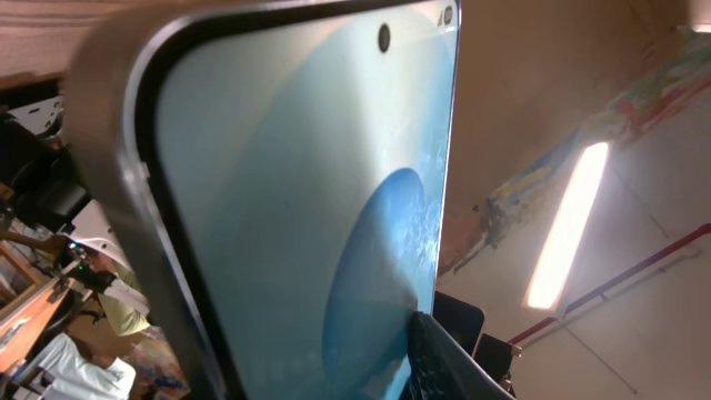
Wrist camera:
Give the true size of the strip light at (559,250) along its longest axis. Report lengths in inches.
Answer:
37.8 in
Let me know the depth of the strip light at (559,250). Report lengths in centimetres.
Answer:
187.1 cm
